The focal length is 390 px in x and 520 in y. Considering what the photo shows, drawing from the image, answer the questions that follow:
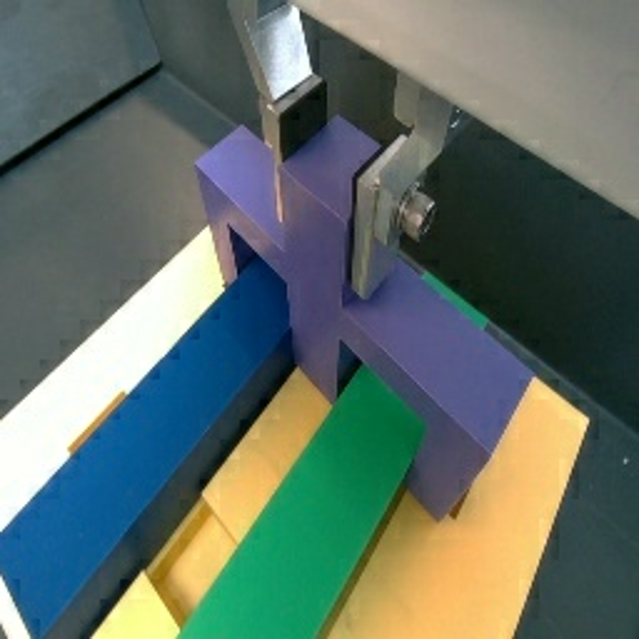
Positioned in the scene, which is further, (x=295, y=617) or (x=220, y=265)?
(x=220, y=265)

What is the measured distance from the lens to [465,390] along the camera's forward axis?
128 mm

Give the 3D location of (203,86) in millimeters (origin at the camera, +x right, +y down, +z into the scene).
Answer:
(-113, -181, 401)

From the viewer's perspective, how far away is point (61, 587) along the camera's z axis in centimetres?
14.0

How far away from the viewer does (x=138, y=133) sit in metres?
0.384

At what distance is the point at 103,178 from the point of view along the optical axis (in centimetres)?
35.5

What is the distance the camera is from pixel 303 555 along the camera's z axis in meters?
0.144

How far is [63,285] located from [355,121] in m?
0.247

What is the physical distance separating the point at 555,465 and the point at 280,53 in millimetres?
188

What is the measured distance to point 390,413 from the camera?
0.556 feet

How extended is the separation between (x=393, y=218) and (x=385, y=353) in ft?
0.129

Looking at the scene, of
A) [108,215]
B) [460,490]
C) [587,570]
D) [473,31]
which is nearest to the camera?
[473,31]

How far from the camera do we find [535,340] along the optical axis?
27.6 cm

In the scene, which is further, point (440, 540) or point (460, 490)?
point (440, 540)

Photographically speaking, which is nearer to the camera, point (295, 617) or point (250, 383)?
point (295, 617)

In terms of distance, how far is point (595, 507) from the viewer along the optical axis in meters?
0.234

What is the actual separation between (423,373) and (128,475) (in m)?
0.120

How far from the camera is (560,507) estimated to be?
234mm

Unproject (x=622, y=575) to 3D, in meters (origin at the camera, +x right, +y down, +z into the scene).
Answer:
(0.175, 0.109, 0.218)

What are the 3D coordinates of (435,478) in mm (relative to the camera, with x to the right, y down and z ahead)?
(49, 48, 154)

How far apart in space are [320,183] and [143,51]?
39.6cm

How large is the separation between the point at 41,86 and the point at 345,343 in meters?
0.390

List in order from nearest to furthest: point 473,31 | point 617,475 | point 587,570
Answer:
point 473,31, point 587,570, point 617,475
